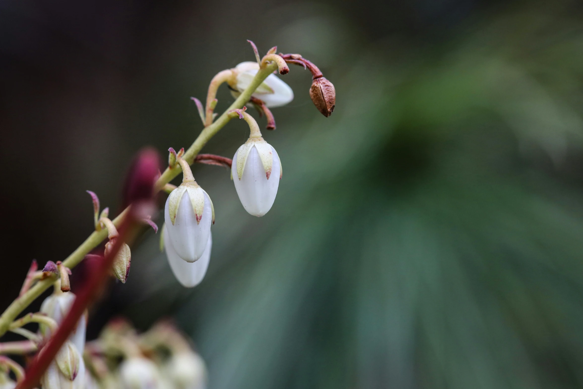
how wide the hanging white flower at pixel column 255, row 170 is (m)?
0.006 metres.
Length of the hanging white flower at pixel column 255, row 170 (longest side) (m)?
0.013 metres.
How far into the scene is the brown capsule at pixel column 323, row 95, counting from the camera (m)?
0.068 metres.
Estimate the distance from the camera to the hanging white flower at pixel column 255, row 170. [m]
0.073 metres.
